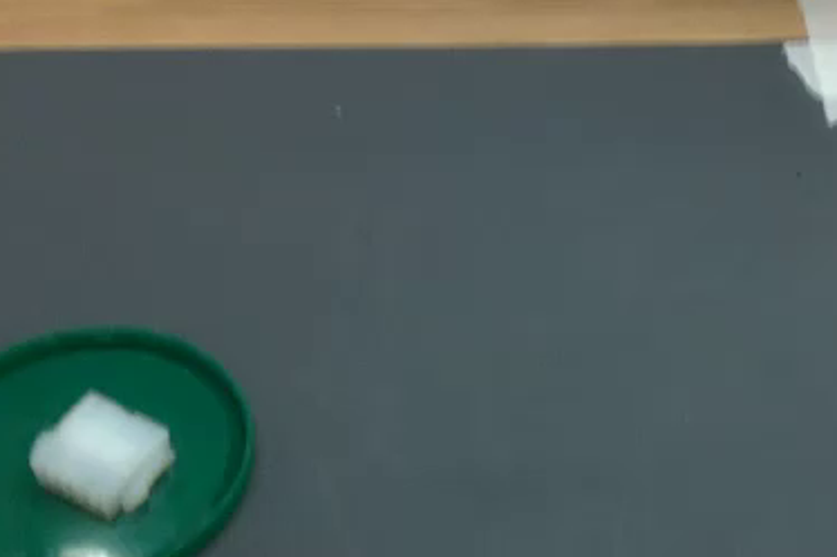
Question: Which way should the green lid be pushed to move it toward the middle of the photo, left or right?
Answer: right

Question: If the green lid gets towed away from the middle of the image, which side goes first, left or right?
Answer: left

